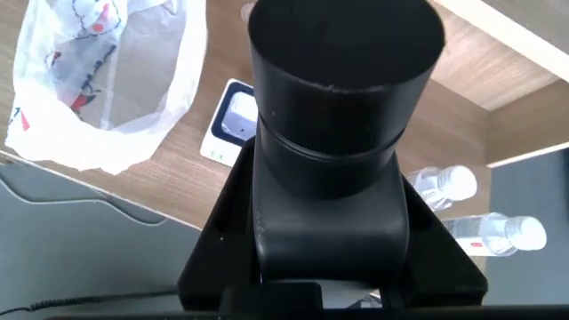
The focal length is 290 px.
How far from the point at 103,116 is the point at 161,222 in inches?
28.07

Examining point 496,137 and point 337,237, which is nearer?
point 337,237

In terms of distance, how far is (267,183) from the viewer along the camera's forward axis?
0.074 m

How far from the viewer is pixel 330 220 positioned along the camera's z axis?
7.0cm

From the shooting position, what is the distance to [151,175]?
0.439m

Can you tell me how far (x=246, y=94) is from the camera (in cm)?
49.2

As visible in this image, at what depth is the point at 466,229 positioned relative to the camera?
40.0 centimetres

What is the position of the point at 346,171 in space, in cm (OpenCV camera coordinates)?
(1.3, 0.3, 6.2)

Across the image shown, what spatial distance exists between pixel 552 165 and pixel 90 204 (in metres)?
2.419

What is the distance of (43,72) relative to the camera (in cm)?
38.4

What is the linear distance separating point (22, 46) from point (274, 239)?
0.487m

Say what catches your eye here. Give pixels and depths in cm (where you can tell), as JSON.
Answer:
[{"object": "black cap", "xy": [342, 98]}, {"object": "bag", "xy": [106, 80], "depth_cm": 43.3}]

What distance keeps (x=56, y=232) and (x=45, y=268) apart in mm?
110

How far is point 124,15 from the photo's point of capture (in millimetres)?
436

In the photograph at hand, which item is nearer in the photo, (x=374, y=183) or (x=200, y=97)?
(x=374, y=183)

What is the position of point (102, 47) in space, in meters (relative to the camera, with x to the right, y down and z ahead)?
(-0.277, -0.170, 0.439)

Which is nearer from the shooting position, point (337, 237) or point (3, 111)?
point (337, 237)

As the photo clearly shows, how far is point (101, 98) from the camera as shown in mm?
427
